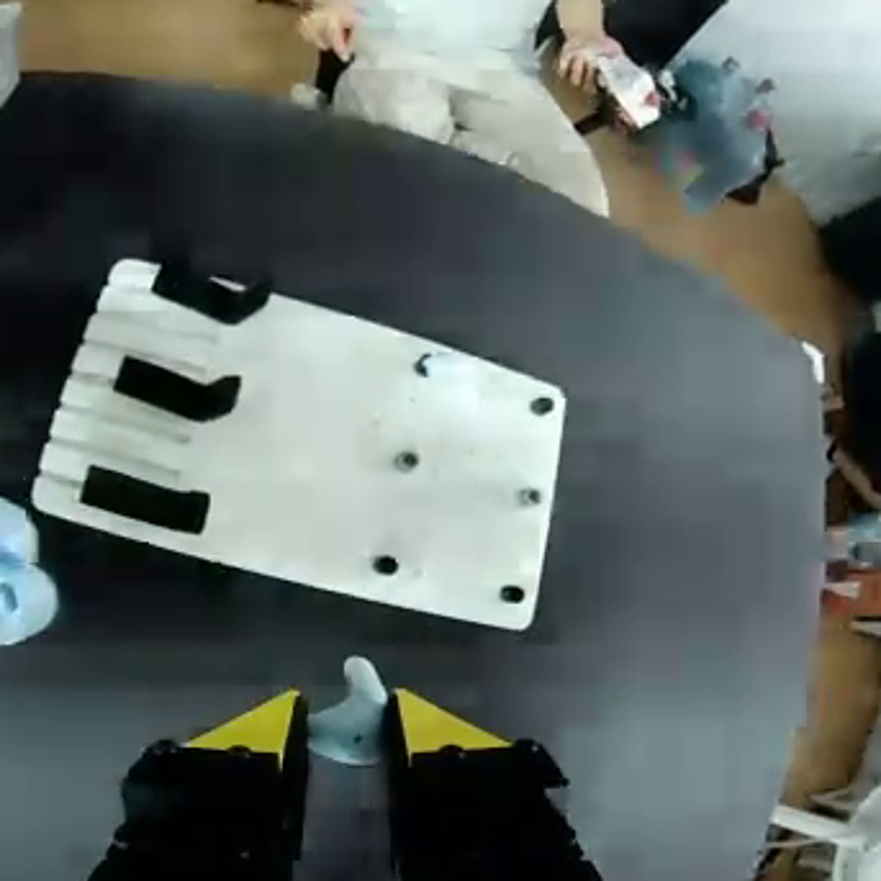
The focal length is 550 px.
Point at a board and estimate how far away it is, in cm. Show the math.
Location: (342, 461)
Edges: (276, 577), (346, 313)
Size in pixels = sqrt((346 - 276)**2 + (577 - 313)**2) = 273 px
Real size ~ 15.9 cm
Depth = focal length * real size / size in pixels = 550 * 15.9 / 273 = 32.0 cm
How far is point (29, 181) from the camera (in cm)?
28.3
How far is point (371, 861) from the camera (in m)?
0.285
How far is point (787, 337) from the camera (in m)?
0.441
